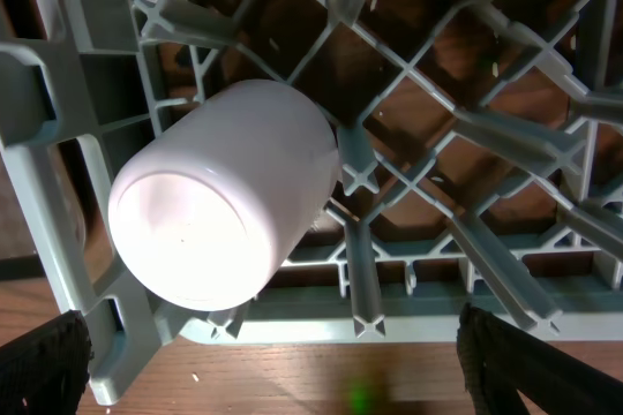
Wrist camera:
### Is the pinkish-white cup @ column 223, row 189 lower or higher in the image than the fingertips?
higher

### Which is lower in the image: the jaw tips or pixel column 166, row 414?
pixel column 166, row 414

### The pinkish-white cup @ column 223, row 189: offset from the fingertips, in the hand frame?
1.1 centimeters left; 3.3 centimeters up; 2.1 centimeters forward

